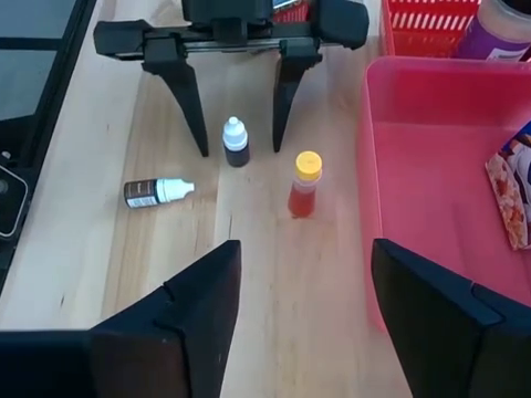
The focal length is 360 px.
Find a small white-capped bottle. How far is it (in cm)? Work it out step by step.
Location: (147, 192)
Opposite edges: (124, 195), (194, 188)
Apparent size = √((194 − 124)² + (195 − 188)²) = 70 px
Actual size ≈ 4.9 cm
Distance from the camera = focal length × actual size / apparent size = 360 × 4.9 / 70 = 25.2 cm
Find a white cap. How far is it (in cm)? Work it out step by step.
Location: (233, 128)
Opposite edges: (235, 117), (235, 150)
Apparent size = 150 − 117 = 33 px
Actual size ≈ 2.4 cm
Distance from the camera = focal length × actual size / apparent size = 360 × 2.4 / 33 = 26.2 cm
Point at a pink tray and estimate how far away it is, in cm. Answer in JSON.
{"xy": [448, 106], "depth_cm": 28.3}
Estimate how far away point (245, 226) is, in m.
0.265
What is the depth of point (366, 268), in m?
0.248
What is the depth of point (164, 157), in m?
0.288
